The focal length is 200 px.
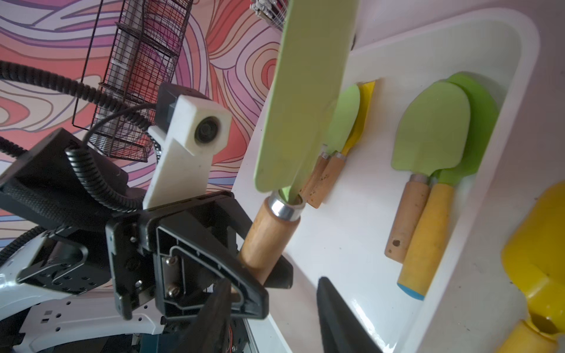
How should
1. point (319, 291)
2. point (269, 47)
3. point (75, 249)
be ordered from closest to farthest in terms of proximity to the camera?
point (319, 291) → point (75, 249) → point (269, 47)

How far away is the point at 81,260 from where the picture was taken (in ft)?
0.620

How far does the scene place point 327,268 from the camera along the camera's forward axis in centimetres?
28.8

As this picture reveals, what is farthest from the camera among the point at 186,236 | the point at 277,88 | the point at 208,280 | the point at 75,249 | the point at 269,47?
the point at 269,47

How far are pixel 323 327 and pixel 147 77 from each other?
0.611 metres

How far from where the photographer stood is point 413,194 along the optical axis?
0.208 metres

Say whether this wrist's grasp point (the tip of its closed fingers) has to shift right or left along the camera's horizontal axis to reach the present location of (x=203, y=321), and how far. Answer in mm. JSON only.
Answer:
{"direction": "left", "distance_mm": 25}

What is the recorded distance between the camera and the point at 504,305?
15.7 cm

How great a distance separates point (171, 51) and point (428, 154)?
0.587 meters

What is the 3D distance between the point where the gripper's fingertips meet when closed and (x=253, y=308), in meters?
0.032

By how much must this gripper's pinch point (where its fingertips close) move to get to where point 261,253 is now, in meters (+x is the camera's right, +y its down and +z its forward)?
(-0.008, -0.008, 0.022)

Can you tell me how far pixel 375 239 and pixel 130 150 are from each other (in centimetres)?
60.1

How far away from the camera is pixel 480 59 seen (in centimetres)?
17.8

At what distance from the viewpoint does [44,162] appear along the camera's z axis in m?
0.137

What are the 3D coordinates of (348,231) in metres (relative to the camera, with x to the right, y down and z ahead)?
(0.105, 0.072, 0.278)

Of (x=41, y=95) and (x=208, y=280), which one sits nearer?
(x=208, y=280)

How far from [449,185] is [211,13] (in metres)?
0.634

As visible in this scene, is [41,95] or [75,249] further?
[41,95]

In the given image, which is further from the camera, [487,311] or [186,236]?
[487,311]

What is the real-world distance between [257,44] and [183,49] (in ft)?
0.713

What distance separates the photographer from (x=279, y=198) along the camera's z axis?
0.108m

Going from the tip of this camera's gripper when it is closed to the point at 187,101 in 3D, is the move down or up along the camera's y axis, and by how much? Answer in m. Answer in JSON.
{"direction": "up", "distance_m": 0.098}

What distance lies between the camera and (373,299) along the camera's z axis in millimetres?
230

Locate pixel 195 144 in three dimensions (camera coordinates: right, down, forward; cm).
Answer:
(-5.7, -2.2, 14.5)

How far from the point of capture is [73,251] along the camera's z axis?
190mm

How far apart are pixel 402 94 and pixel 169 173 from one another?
294mm

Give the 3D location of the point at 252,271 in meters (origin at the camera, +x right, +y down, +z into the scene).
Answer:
(-0.013, 0.055, 0.122)
